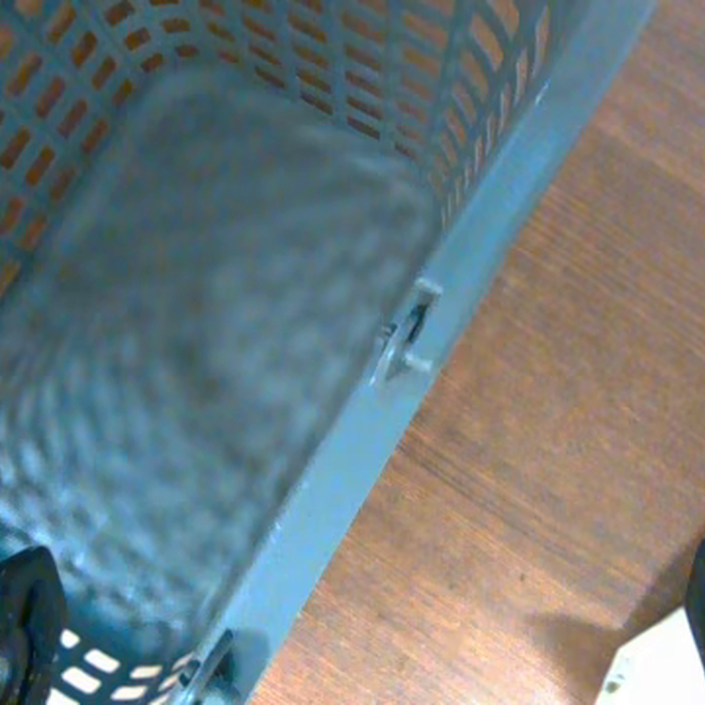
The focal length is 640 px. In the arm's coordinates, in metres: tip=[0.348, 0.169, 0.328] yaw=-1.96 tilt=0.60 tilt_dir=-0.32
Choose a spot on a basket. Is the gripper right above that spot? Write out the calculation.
Basket: pixel (136, 216)
Spot straight below the gripper: (402, 476)
Error right in the image ~ -0.177 m
Error up in the image ~ 0.171 m
Image right, in the arm's axes = (cos(yaw), sin(yaw)) = (cos(-1.96), sin(-1.96)) = (-0.379, -0.925)
Image up, in the arm's axes = (-sin(yaw), cos(yaw)) = (0.925, -0.379)
Move = error right * image right + error up * image up = -0.177 * (-0.379, -0.925) + 0.171 * (0.925, -0.379) = (0.225, 0.099) m
New position = tip + move = (0.348, 0.169) + (0.225, 0.099) = (0.573, 0.268) m
Length of the move = sqrt(0.225**2 + 0.099**2) = 0.246 m
Lined up (within 0.02 m)? 0.246 >= 0.02, so no
